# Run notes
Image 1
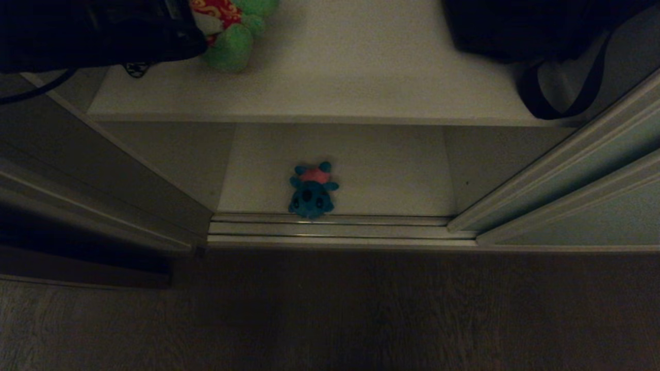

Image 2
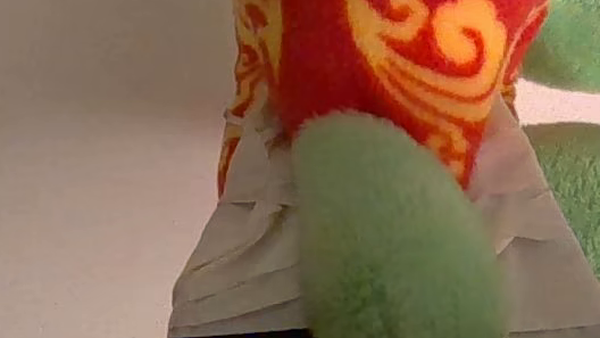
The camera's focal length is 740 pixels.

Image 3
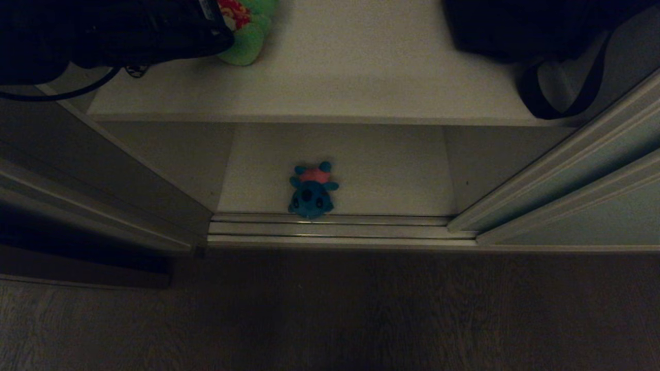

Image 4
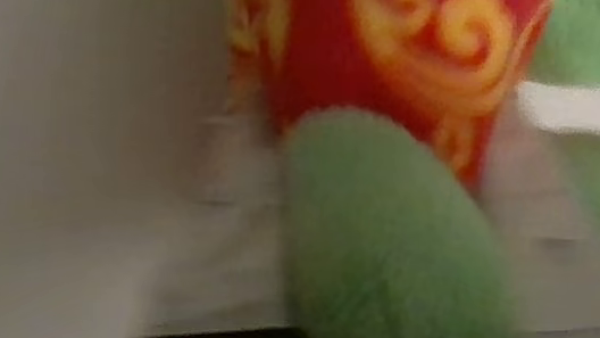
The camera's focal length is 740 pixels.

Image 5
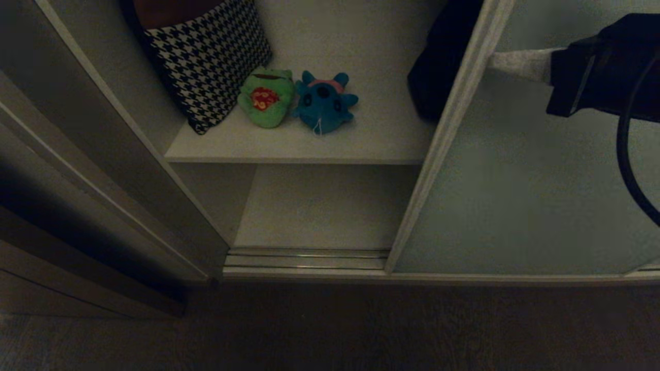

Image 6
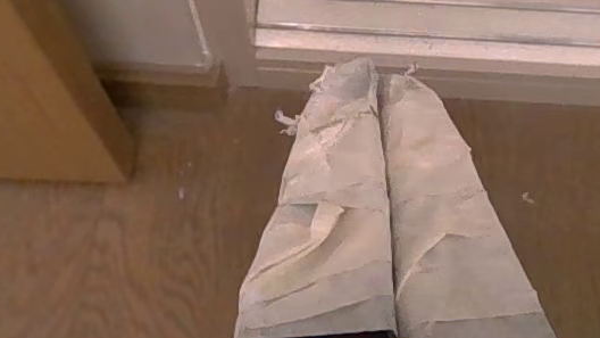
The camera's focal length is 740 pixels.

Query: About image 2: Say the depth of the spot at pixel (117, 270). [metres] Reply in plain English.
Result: The range from the camera to the spot at pixel (117, 270) is 0.18 meters.
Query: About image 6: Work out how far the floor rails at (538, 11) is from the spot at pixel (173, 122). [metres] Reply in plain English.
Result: As the crow flies, the floor rails at (538, 11) to the spot at pixel (173, 122) is 0.41 meters.
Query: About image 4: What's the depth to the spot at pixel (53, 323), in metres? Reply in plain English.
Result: The z-distance from the camera to the spot at pixel (53, 323) is 0.14 meters.
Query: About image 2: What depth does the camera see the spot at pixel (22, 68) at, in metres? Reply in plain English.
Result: From where the picture was taken, the spot at pixel (22, 68) is about 0.18 meters away.
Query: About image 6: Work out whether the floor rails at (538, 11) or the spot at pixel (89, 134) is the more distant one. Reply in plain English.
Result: Comparing the spot at pixel (89, 134) and the floor rails at (538, 11), the more distant object is the floor rails at (538, 11).
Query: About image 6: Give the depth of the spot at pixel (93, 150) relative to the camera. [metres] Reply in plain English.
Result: The camera is separated from the spot at pixel (93, 150) by 0.67 meters.
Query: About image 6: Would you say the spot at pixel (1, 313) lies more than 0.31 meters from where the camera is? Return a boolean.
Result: True
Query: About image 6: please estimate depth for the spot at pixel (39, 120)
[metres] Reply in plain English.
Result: The estimated depth of the spot at pixel (39, 120) from the camera is 0.61 meters.
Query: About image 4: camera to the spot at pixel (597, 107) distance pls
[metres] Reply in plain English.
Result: The distance between the lens and the spot at pixel (597, 107) is 0.20 meters.
